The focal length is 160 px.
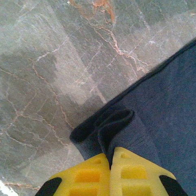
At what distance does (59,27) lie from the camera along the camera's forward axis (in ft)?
0.332

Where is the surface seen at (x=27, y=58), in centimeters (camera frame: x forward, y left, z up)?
(9.7, 4.2, 2.4)

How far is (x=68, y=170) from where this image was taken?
0.230 feet

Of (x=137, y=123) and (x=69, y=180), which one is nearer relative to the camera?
(x=69, y=180)

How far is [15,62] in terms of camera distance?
0.313 feet

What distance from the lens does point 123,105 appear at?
0.412 ft

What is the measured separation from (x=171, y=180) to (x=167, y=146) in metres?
0.105

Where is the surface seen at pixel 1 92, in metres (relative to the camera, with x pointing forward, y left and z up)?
(0.096, 0.055, 0.003)

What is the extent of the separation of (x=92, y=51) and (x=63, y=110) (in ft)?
0.147

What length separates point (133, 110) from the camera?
0.425ft

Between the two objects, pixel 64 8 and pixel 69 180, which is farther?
pixel 64 8

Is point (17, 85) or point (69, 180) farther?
point (17, 85)

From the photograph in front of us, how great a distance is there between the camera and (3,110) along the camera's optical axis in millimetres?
97

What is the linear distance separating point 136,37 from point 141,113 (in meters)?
0.061

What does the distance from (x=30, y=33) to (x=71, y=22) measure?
0.084 ft

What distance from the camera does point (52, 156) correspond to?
0.371ft

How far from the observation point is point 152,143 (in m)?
0.142
